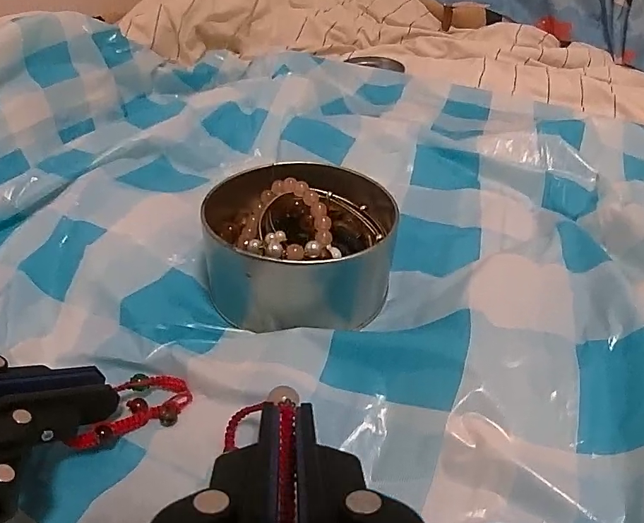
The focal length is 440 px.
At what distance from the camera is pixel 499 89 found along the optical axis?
58.3 centimetres

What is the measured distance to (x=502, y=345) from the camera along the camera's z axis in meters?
0.171

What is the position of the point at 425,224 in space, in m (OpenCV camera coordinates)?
(0.068, -0.026, 0.282)

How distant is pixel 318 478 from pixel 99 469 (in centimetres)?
11.2

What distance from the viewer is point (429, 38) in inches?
28.08

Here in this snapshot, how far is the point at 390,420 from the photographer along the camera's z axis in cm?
15.5

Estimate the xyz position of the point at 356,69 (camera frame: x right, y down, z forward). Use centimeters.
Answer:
(5.1, -26.9, 56.6)

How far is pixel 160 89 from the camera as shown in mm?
548

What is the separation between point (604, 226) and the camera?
0.845ft

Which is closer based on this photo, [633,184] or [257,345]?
[257,345]

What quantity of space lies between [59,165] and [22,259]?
0.333 ft

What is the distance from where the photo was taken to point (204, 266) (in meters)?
0.240

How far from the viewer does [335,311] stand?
19.6 centimetres

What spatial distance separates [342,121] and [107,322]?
28.5cm

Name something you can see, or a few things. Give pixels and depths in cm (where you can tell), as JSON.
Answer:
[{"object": "dark-bead bracelet", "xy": [152, 397]}, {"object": "pale-bead cord", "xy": [286, 460]}, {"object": "tin", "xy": [300, 255], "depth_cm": 19.7}]

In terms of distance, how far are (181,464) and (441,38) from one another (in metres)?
0.795

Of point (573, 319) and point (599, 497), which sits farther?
point (573, 319)

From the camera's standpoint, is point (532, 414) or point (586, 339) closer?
point (532, 414)
